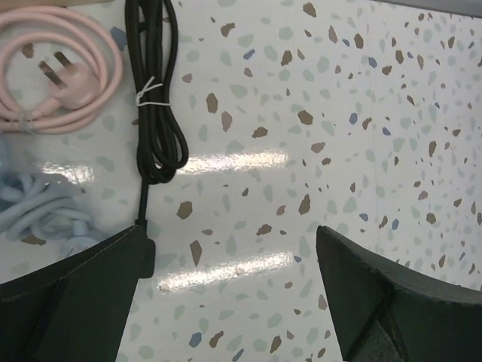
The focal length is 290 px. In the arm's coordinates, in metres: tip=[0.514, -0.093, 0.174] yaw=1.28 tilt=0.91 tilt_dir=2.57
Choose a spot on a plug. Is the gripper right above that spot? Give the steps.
Plug: at (74, 86)
Where the gripper would land: (182, 210)
Error right in the image ~ -0.093 m
Error up in the image ~ 0.102 m
Image right, in the arm's axes = (cos(yaw), sin(yaw)) = (cos(1.28), sin(1.28)) = (0.287, 0.958)
Image up, in the arm's axes = (-sin(yaw), cos(yaw)) = (-0.958, 0.287)
Move = error right * image right + error up * image up = -0.093 * (0.287, 0.958) + 0.102 * (-0.958, 0.287) = (-0.124, -0.060) m
Goal = tip + move = (0.514, -0.093) + (-0.124, -0.060) = (0.390, -0.153) m
Distance to move = sqrt((-0.124)**2 + (-0.060)**2) = 0.138 m
Lined up (within 0.02 m)? 0.138 >= 0.02, so no
